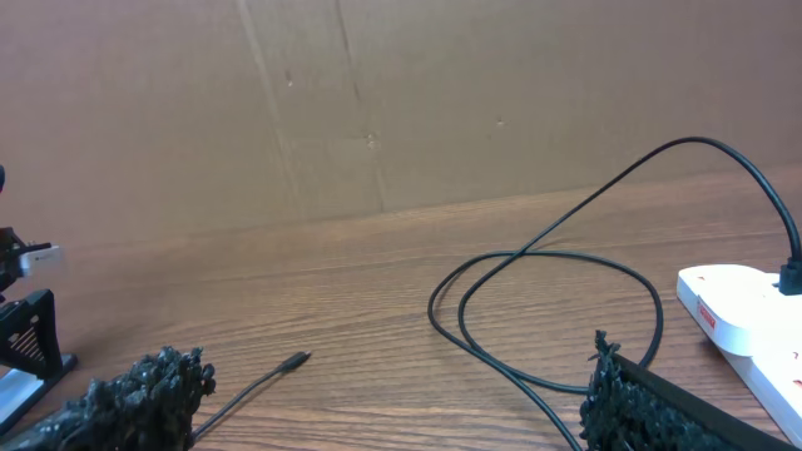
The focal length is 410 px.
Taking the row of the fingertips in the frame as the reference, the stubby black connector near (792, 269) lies above it.
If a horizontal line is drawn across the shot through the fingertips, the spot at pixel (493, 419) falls below it.
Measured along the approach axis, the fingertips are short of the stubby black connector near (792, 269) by 0.161 m.
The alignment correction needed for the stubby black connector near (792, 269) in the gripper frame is 0.262 m right and 0.068 m down.
